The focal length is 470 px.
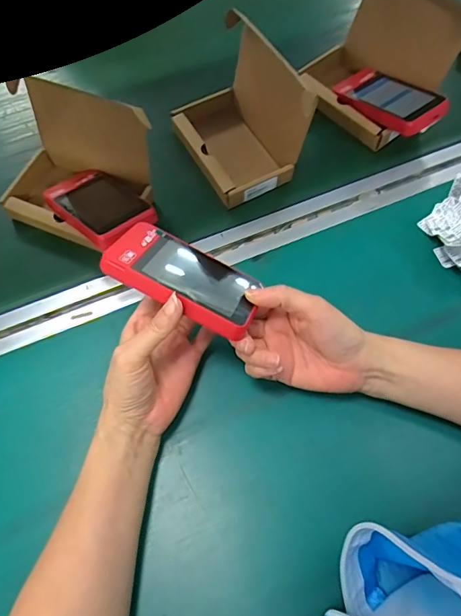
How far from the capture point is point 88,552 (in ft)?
1.03

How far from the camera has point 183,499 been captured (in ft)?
1.22

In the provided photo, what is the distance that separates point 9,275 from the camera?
0.48 metres

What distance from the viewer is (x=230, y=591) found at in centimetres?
34.9

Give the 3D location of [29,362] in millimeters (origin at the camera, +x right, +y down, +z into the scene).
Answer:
(-186, 51, 436)

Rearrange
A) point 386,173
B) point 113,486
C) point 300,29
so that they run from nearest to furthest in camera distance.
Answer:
point 113,486 < point 386,173 < point 300,29

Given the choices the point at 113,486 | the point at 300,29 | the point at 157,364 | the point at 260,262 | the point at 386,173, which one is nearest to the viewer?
the point at 113,486

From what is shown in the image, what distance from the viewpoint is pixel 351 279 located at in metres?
0.45

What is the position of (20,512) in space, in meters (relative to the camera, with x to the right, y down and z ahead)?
(-0.177, 0.172, 0.399)

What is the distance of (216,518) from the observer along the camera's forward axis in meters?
0.37

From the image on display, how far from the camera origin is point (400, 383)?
0.37 metres

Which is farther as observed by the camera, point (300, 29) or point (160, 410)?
point (300, 29)

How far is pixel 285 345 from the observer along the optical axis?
0.39m

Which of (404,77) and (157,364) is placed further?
(404,77)

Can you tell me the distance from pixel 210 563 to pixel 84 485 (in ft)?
0.37

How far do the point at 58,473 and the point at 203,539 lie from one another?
14.3 centimetres

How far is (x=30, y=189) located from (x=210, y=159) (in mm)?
202

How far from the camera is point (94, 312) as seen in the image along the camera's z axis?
0.45 meters

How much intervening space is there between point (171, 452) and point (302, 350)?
136 mm

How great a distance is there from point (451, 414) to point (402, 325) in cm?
9.3

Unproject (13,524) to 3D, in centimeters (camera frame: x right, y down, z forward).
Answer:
(-18.1, 18.1, 39.4)

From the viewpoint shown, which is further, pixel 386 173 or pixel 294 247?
pixel 386 173

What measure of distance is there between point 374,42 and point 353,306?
33.3 cm
